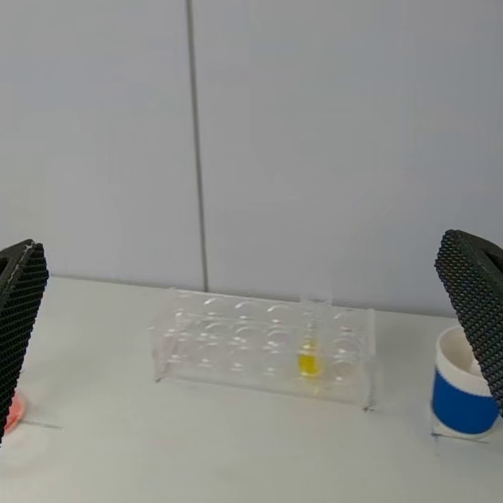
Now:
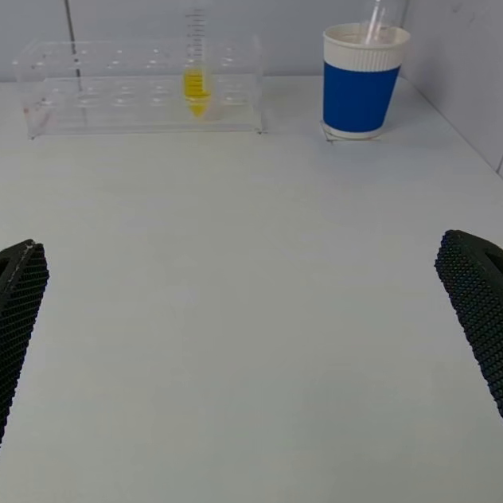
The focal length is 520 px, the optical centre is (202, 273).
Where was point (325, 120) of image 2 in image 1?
[433, 411]
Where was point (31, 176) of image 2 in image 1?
[152, 440]
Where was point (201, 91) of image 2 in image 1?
[313, 368]
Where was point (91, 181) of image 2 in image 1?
[203, 458]
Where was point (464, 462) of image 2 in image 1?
out of view
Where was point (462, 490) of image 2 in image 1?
out of view
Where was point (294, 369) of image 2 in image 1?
out of view
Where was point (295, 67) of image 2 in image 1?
[413, 305]
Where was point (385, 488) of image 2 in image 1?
out of view
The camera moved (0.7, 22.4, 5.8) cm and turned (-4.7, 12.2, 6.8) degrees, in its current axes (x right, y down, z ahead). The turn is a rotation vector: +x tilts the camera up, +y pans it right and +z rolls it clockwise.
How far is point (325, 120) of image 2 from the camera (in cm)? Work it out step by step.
Match in image 1: (433, 411)
Lens distortion: small
Without the rotation = (433, 411) rotated by (4.7, -12.2, -6.8) degrees = (319, 339)
Parallax in y = 339 − 120 = 219 px
Pixels from centre = 339 − 273 = 66 px
Depth = (focal length × move down − pixels from centre × move ahead) / parallax = (520 × 22.4 − 66 × 5.8) / 219 = (11648 − 382.8) / 219 = 11265.2 / 219 = 51.4 cm
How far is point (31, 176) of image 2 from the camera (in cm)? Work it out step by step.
Match in image 1: (152, 440)
Lens distortion: small
Without the rotation = (152, 440) rotated by (4.7, -12.2, -6.8) degrees = (57, 411)
Parallax in y = 411 − 176 = 235 px
Pixels from centre = 411 − 273 = 138 px
Depth = (focal length × move down − pixels from centre × move ahead) / parallax = (520 × 22.4 − 138 × 5.8) / 235 = (11648 − 800.4) / 235 = 10847.6 / 235 = 46.2 cm
